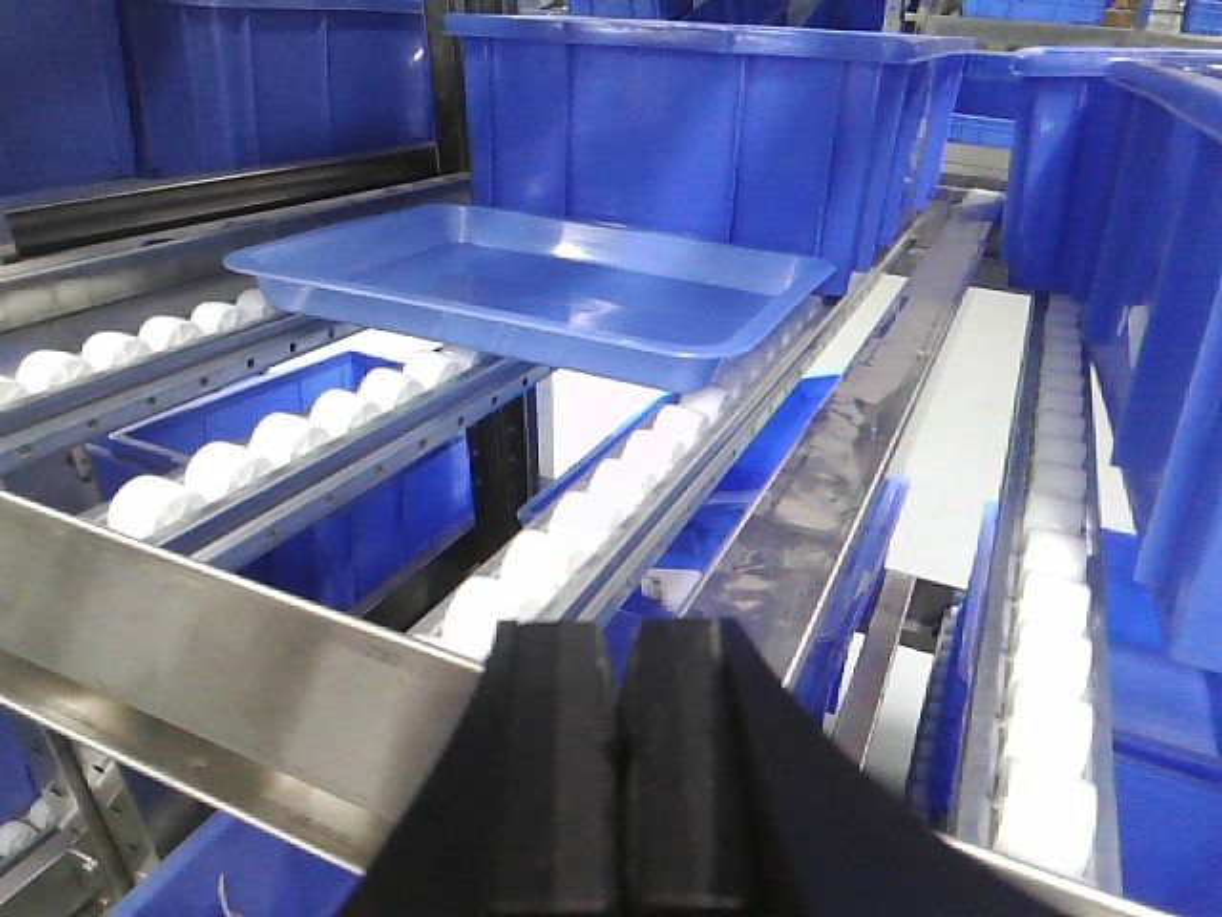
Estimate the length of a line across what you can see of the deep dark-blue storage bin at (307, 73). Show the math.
Real size: about 27.0 cm
Edges: (134, 89), (427, 62)
Apparent size = sqrt((427 - 134)^2 + (89 - 62)^2) = 294 px
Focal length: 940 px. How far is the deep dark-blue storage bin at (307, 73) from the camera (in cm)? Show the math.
Distance from the camera = focal length * real size / apparent size = 940 * 27.0 / 294 = 86.3 cm
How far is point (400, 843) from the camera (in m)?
0.074
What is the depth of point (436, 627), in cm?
30.7
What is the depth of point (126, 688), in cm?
32.0
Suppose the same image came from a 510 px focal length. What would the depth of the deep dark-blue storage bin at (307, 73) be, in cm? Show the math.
Distance from the camera = focal length * real size / apparent size = 510 * 27.0 / 294 = 46.8 cm
